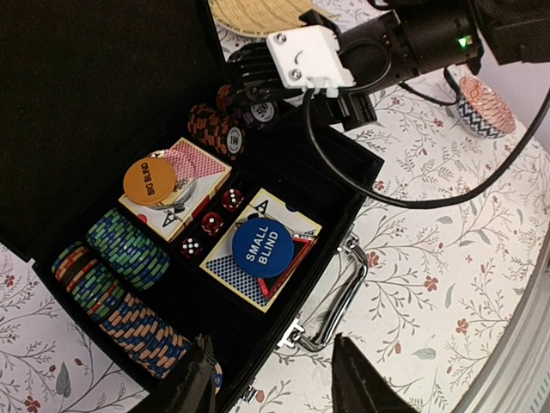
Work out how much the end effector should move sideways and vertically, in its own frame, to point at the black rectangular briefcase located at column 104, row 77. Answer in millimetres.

Left by 148 mm, up by 94 mm.

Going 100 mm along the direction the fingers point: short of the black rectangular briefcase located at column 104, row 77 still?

Yes.

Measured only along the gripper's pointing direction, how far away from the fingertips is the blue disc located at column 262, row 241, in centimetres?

About 12.9 cm.

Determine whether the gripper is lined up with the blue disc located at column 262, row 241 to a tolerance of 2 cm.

No.

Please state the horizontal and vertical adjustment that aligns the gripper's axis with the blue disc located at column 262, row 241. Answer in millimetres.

Left by 9 mm, down by 38 mm.

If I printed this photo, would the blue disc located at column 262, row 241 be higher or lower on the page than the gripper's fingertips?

Higher.

